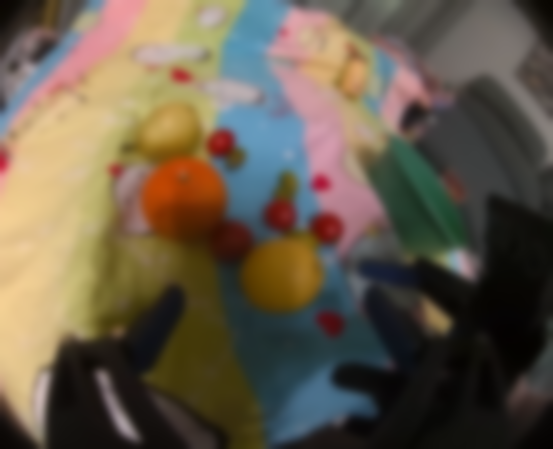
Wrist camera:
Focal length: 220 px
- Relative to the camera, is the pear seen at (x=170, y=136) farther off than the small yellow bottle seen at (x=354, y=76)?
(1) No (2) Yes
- 1
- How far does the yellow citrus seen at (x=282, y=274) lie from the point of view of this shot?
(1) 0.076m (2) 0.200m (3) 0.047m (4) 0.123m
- 4
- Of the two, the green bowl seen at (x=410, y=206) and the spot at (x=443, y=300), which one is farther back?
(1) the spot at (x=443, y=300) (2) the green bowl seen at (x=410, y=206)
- 2
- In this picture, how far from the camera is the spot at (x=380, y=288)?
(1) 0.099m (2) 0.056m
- 1
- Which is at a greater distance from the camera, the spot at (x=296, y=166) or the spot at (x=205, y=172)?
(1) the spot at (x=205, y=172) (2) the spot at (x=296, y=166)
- 2
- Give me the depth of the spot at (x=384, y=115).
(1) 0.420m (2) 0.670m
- 2
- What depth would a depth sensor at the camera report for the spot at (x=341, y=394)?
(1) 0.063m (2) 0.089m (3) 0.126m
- 3
